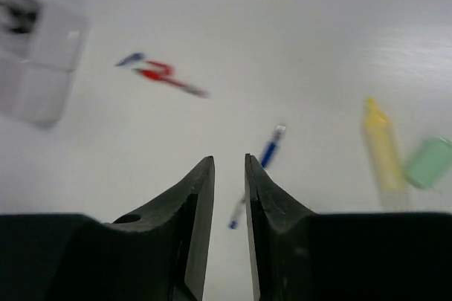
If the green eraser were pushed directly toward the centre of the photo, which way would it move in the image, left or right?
Left

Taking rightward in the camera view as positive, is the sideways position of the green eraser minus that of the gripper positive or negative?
Positive

